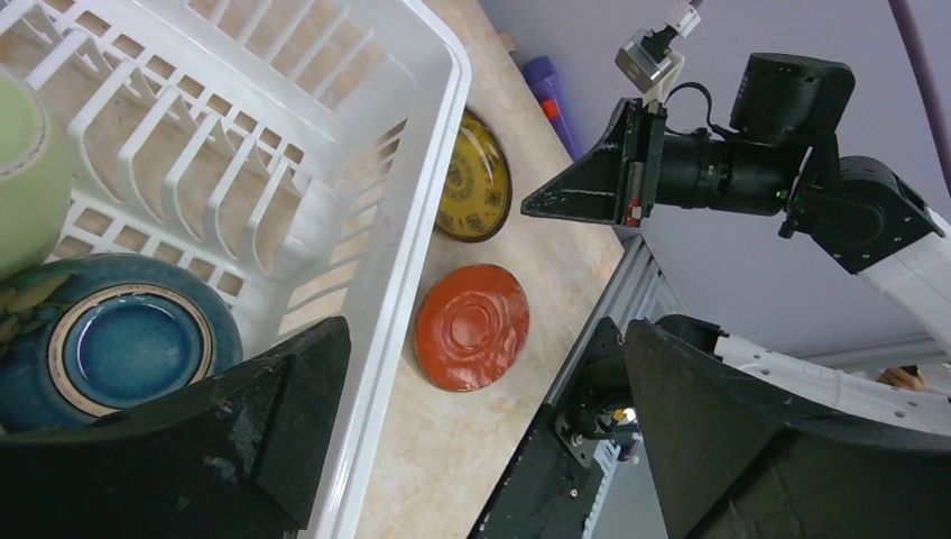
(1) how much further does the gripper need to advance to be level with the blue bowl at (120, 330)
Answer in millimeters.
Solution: That'd be 35 mm.
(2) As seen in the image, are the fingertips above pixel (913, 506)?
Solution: Yep.
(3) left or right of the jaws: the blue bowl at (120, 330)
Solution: Left, as far as I can tell.
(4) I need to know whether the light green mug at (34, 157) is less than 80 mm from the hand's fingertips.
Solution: nope
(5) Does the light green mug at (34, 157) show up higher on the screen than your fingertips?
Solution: Yep.
